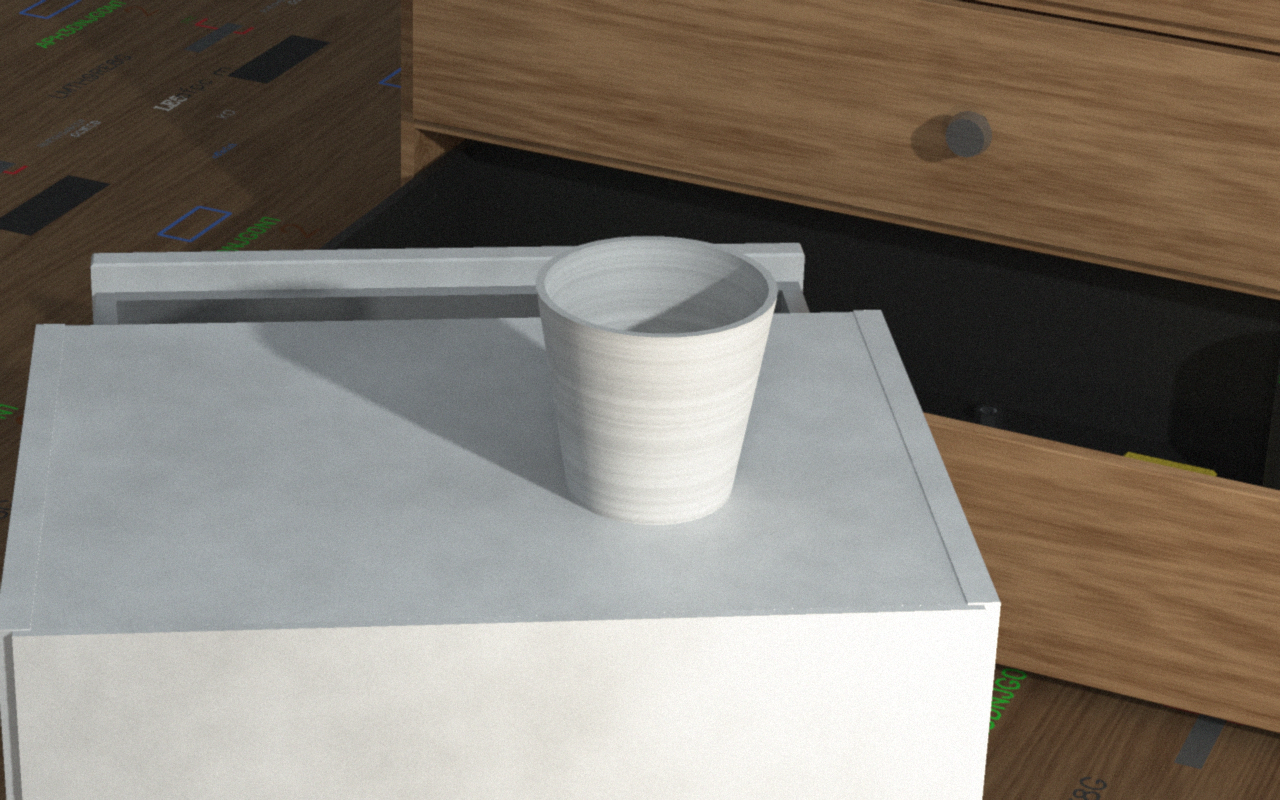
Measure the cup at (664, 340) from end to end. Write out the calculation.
Real span ≈ 10.0 cm
Opposite edges: (648, 236), (692, 519)
Span in pixels = √((692 − 648)² + (519 − 236)²) = 286 px
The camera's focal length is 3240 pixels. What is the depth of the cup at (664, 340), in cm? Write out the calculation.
Distance from the camera = focal length × real span / span in pixels = 3240 × 10.0 / 286 = 113.3 cm
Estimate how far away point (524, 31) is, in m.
2.037
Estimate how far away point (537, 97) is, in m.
2.052
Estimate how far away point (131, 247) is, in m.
2.299
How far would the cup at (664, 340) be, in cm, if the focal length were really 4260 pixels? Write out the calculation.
Distance from the camera = focal length × real span / span in pixels = 4260 × 10.0 / 286 = 149.0 cm
